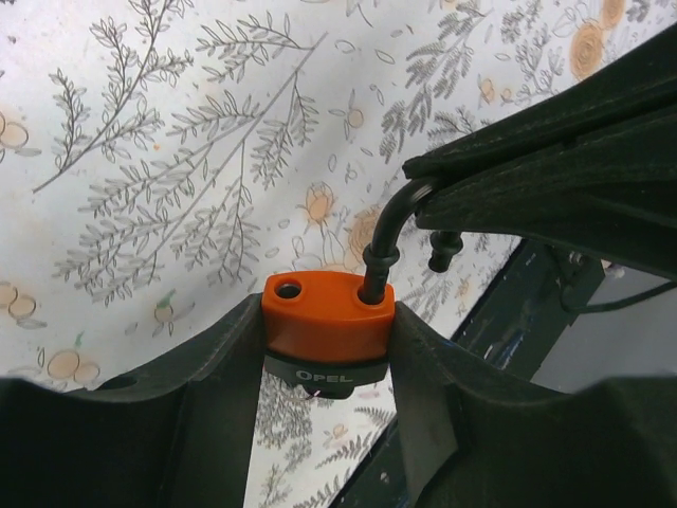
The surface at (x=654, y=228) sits 0.107 m from the camera.
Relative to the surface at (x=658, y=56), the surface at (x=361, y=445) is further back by 0.200 m.
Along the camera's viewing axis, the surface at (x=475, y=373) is 0.082 m out.
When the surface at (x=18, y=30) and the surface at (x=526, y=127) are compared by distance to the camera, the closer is the surface at (x=526, y=127).
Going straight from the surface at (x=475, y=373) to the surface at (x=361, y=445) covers 0.221 m.
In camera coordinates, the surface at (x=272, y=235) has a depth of 0.203 m.
